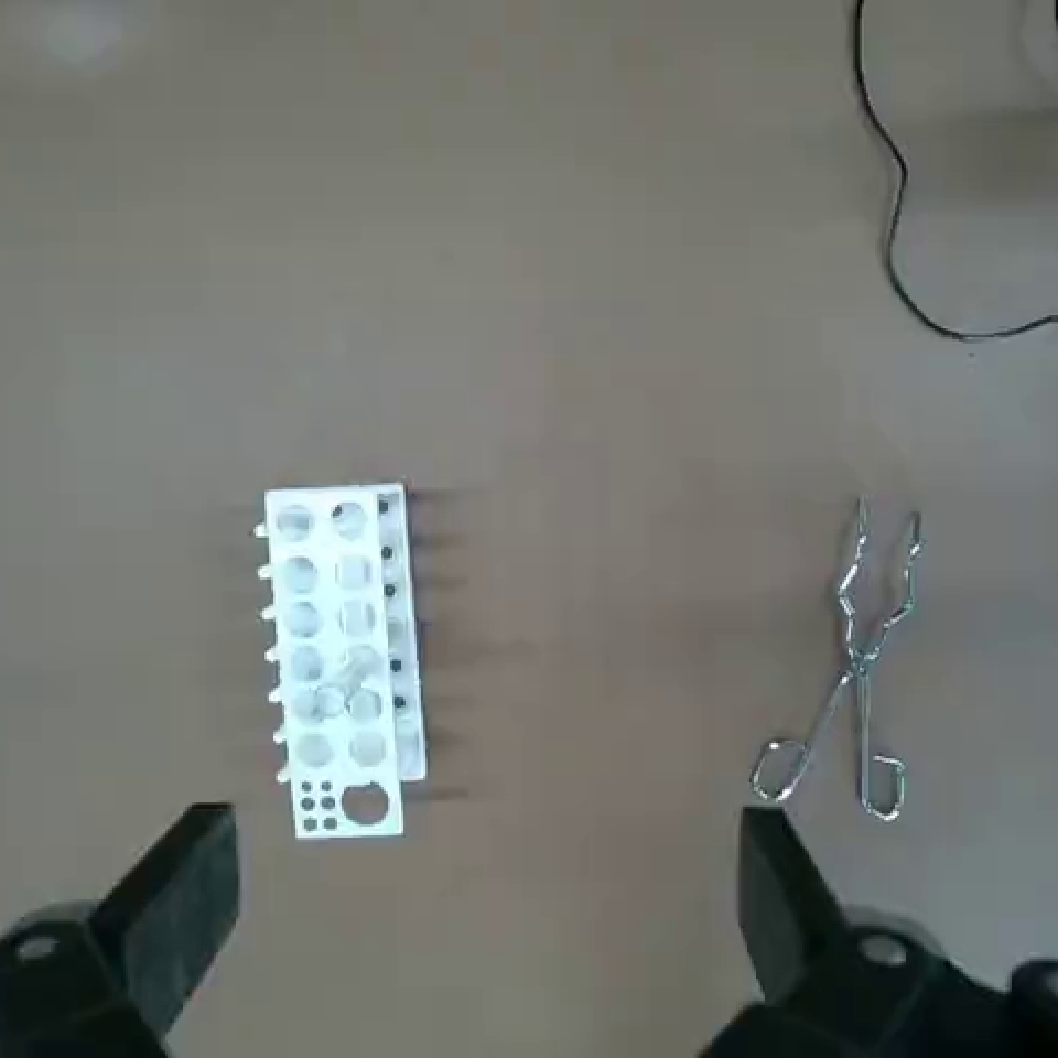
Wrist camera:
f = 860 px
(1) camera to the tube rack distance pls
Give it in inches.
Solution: Around 21.0 inches.
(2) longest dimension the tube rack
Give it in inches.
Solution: Around 8.8 inches.
